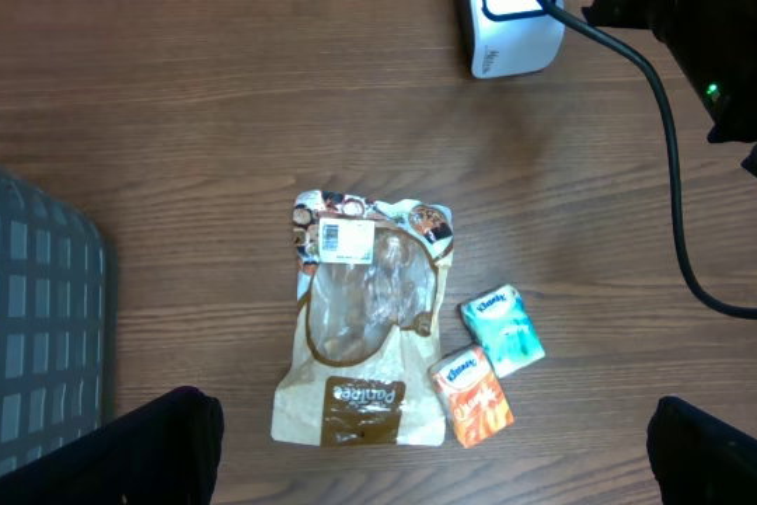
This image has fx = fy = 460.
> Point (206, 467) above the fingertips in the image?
no
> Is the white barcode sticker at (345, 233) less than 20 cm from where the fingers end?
no
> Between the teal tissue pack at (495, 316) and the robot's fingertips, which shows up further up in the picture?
the teal tissue pack at (495, 316)
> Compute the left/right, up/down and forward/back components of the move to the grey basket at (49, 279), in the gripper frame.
left 26.5 cm; down 8.1 cm; forward 20.0 cm
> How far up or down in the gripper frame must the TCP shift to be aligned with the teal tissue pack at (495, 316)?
down 16.0 cm
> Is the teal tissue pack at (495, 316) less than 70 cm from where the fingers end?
yes
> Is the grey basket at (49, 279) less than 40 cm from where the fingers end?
yes
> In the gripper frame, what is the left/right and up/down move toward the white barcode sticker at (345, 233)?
left 8.0 cm; down 9.2 cm
